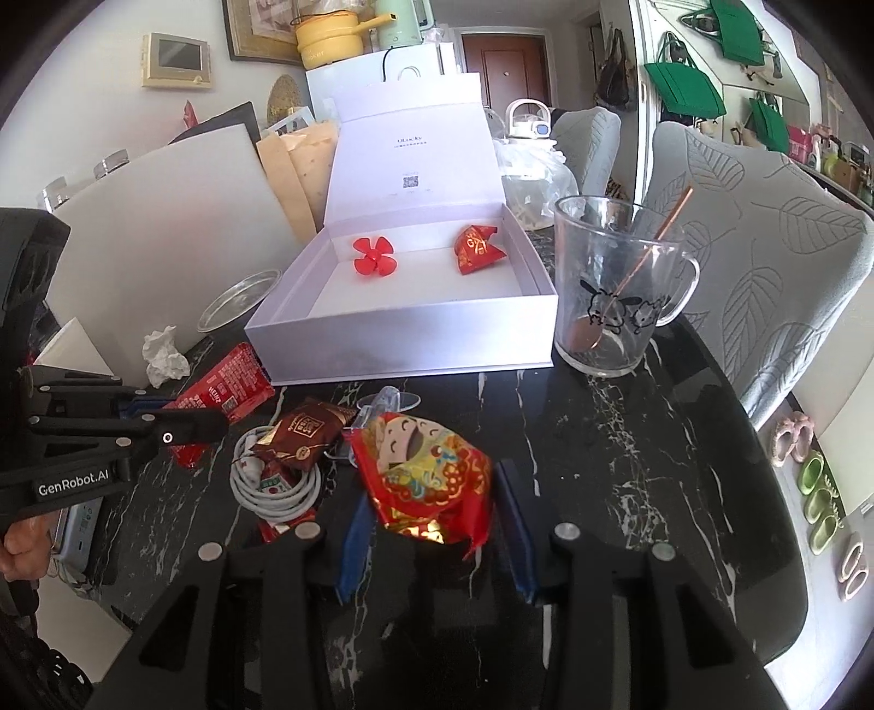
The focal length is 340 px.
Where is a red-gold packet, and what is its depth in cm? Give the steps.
Pixel: (426, 479)
Endpoints: (355, 458), (490, 501)
Span in pixels = sqrt((490 - 355)^2 + (501 - 458)^2) = 142 px
True span: about 4.5 cm
Depth = focal length * true span / span in pixels = 340 * 4.5 / 142 = 10.8 cm
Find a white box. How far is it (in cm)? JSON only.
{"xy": [329, 324], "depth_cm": 21.3}
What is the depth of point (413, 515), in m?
0.095
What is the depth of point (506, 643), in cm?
11.5
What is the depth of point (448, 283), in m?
0.327
